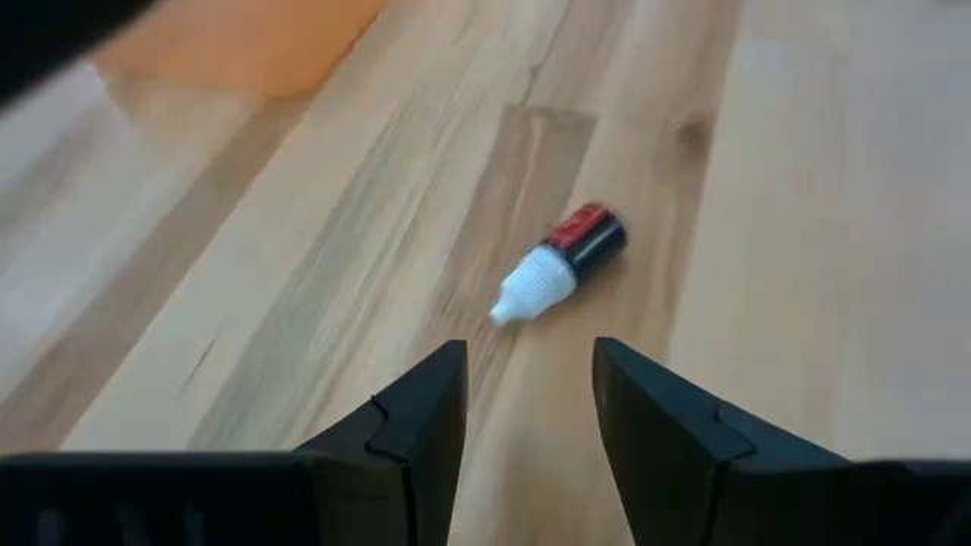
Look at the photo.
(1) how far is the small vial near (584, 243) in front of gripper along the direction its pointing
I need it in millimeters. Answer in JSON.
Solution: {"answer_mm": 45}
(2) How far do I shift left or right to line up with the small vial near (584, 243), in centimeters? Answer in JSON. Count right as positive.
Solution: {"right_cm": 1.8}
